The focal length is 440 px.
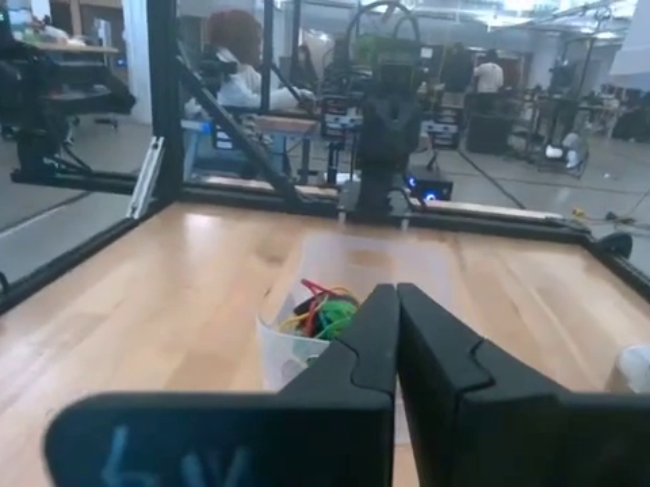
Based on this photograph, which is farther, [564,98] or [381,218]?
[564,98]

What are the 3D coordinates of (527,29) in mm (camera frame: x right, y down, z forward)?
(1882, -1992, 3951)

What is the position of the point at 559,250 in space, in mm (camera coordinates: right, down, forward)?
(401, 13, 725)

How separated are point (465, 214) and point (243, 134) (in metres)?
0.421

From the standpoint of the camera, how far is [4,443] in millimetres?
285

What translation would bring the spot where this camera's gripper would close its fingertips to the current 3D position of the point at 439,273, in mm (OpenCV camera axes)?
(141, 23, 486)

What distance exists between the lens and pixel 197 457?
0.116 ft

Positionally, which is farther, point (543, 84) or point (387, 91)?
point (543, 84)

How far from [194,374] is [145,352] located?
2.13 inches

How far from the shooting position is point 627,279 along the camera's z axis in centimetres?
61.4

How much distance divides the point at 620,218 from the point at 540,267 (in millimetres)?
3488

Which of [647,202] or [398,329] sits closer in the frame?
[398,329]

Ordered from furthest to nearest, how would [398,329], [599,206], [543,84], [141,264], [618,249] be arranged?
[543,84] → [599,206] → [618,249] → [141,264] → [398,329]

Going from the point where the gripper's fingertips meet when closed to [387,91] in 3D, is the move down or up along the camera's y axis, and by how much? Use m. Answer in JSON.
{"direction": "up", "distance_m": 0.218}

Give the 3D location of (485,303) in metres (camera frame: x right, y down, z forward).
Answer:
(0.195, 0.073, 0.523)

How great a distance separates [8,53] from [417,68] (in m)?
0.598

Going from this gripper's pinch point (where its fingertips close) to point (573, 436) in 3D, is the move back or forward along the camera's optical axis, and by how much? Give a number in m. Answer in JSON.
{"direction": "back", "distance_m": 0.072}

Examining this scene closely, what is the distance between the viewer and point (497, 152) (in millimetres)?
4304

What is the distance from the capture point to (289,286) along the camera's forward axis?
52.3 cm

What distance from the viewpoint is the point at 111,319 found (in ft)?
1.399

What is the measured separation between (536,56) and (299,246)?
4.321m

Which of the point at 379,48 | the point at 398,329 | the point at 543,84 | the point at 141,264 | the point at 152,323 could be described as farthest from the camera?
the point at 543,84

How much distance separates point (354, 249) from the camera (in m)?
0.649

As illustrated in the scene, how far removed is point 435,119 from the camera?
0.586 m

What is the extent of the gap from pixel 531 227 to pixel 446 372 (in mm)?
776

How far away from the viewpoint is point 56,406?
1.041 ft

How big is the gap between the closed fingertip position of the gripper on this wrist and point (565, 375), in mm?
369
